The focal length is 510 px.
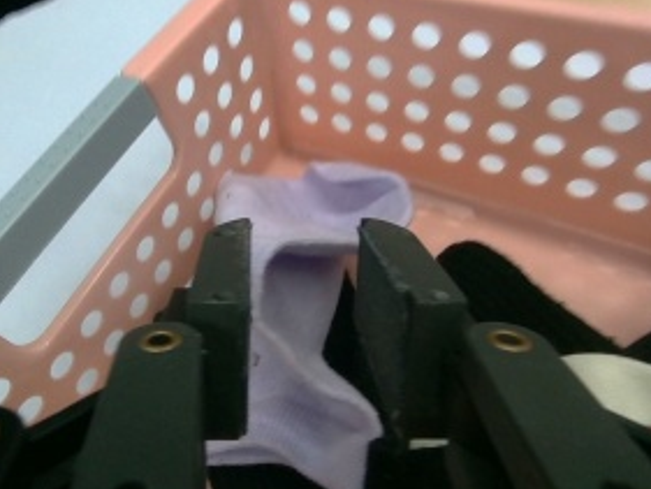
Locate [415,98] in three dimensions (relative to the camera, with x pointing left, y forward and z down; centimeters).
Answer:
(-3.1, 18.0, -5.1)

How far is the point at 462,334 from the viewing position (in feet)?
0.25

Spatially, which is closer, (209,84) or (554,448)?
(554,448)

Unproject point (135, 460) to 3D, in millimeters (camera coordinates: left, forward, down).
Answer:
(19, 49, 22)

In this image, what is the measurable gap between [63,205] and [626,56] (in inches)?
6.11

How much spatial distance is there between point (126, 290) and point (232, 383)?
0.10 metres

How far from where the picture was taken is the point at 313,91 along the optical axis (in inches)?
7.78

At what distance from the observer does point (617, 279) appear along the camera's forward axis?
0.19 metres

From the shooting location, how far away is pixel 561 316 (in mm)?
143

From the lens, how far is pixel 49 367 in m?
0.14

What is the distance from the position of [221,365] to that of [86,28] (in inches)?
12.03

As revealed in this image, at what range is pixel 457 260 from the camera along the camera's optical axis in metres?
0.16

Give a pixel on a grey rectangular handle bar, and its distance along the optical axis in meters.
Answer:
[40,195], 0.122 meters

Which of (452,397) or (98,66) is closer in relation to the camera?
(452,397)

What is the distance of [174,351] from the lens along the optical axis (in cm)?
6.6

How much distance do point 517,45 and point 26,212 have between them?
14.3 cm

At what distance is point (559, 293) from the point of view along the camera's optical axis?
18.5 cm

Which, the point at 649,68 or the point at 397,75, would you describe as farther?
the point at 397,75

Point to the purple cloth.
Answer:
(297,307)

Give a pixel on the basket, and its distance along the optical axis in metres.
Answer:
(494, 98), 0.167 metres
